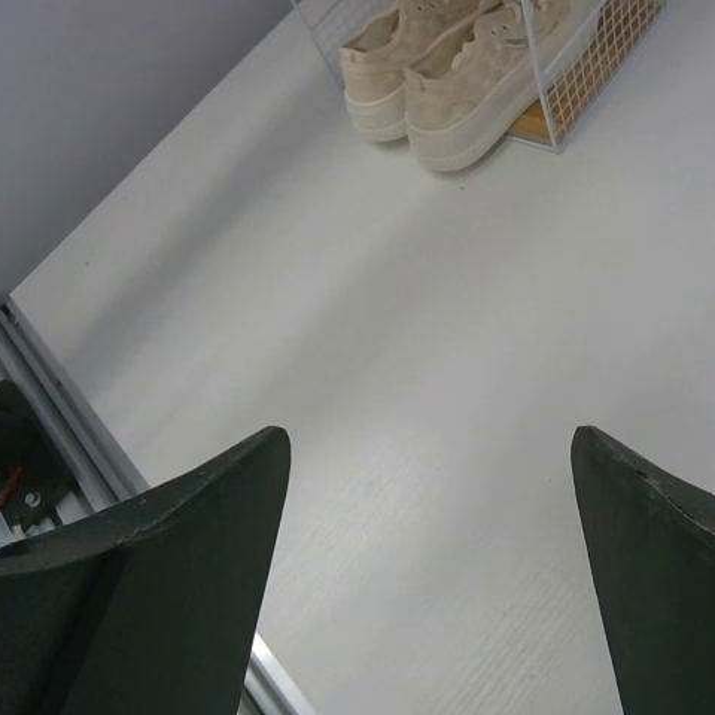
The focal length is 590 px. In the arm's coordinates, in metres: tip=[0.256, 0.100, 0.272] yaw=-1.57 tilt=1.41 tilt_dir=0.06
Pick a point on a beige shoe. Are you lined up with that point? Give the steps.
Beige shoe: pixel (471, 82)
Going straight down, the gripper lands at: (563, 594)
Error right in the image ~ -0.027 m
Error up in the image ~ 0.404 m
Image right, in the arm's axes = (cos(yaw), sin(yaw)) = (cos(-1.57), sin(-1.57)) = (0.001, -1.000)
Image up, in the arm's axes = (-sin(yaw), cos(yaw)) = (1.000, 0.001)
Move = error right * image right + error up * image up = -0.027 * (0.001, -1.000) + 0.404 * (1.000, 0.001) = (0.404, 0.027) m
Goal = tip + move = (0.256, 0.100) + (0.404, 0.027) = (0.660, 0.127) m
Length of the move = sqrt(0.404**2 + 0.027**2) = 0.405 m
Lined up (within 0.02 m)? 0.405 >= 0.02, so no
